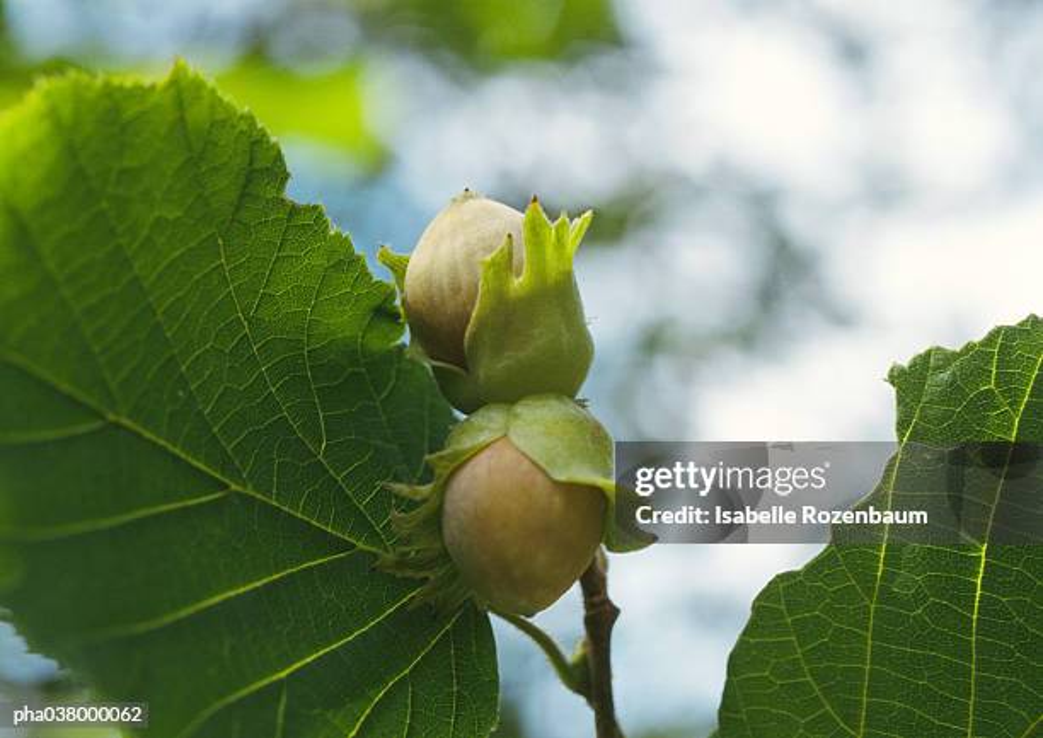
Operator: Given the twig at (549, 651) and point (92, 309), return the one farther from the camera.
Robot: The twig at (549, 651) is the more distant one.
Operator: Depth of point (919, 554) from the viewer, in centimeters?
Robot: That's 20.9 centimeters.
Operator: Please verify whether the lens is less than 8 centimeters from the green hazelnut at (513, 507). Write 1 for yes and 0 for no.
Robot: 0
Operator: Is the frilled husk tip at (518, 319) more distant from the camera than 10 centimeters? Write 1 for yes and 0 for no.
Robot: 1
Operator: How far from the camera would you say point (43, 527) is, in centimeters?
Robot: Maybe 17.5 centimeters.
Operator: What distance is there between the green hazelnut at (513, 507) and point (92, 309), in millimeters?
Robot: Just about 44 millimeters.
